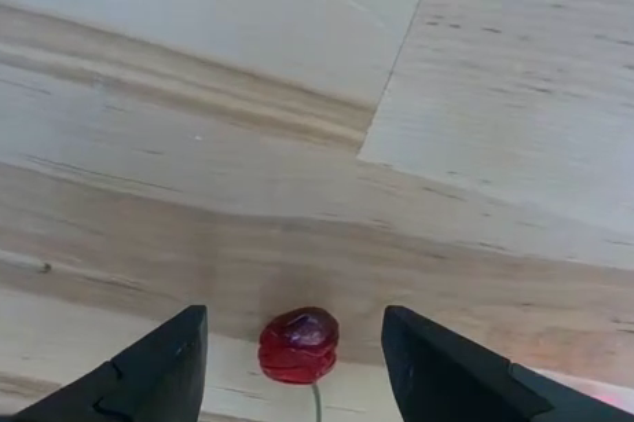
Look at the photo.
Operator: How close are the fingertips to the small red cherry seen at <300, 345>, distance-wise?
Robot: roughly 0.5 centimetres
